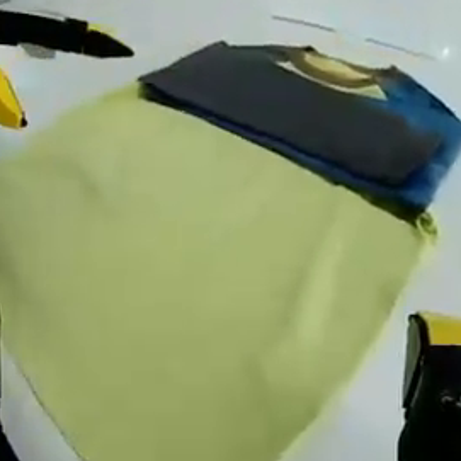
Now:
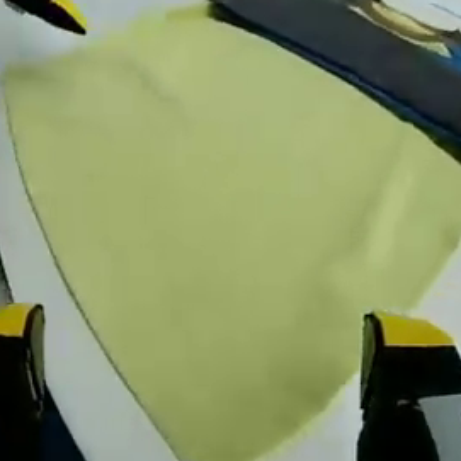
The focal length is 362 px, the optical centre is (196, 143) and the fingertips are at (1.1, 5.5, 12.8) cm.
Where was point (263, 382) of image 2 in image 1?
out of view
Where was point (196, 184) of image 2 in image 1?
[131, 283]
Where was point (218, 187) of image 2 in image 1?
[152, 284]
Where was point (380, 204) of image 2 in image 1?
[311, 278]
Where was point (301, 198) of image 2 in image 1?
[231, 285]
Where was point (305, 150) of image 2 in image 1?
[232, 234]
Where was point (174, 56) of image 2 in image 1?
[107, 149]
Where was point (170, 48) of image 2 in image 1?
[104, 139]
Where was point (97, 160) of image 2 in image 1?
[42, 269]
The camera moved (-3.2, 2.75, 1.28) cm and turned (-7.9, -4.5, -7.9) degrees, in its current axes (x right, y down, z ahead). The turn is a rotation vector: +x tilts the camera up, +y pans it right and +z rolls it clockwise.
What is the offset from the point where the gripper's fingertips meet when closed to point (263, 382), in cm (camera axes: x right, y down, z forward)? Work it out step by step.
Match in image 1: out of view, so can't triangulate
Depth ~ 12.6 cm
Right of the camera ~ 2.8 cm
Down from the camera ~ 10.1 cm
Offset = (right, down, depth) - fingertips = (2.8, 10.1, 12.6) - (1.1, 5.5, 12.8) = (1.7, 4.6, -0.2) cm
If I closed now, would that point be between the fingertips? no
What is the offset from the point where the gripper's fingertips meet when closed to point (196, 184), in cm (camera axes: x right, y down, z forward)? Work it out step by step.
Match in image 1: (131, 283)
Lens distortion: too large to triangulate
Depth ~ 20.8 cm
Right of the camera = (x - centre x) * depth / focal length = (196 - 196) * 20.8 / 362 = 0.0 cm
Down from the camera = (y - centre y) * depth / focal length = (184 - 143) * 20.8 / 362 = 2.4 cm
Offset = (right, down, depth) - fingertips = (0.0, 2.4, 20.8) - (1.1, 5.5, 12.8) = (-1.1, -3.1, 8.0) cm
If I closed now, would that point be between the fingertips? no
